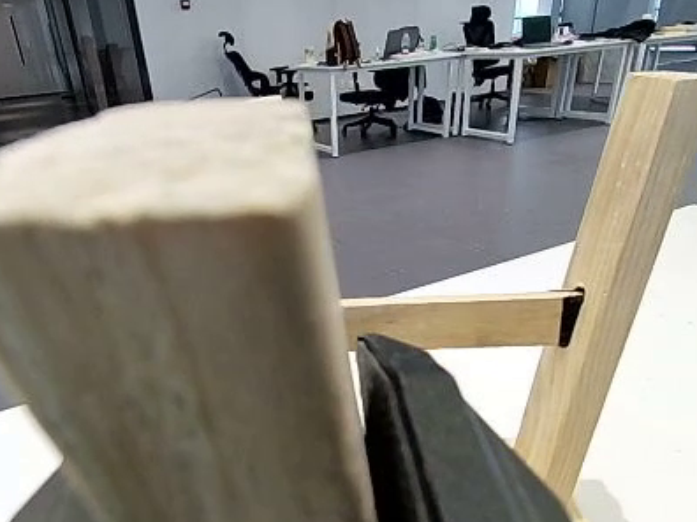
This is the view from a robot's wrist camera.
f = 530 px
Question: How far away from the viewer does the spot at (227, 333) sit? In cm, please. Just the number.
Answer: 4.2

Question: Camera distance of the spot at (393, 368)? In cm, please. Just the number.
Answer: 7.3

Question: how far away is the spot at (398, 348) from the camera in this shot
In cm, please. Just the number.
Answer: 8.0

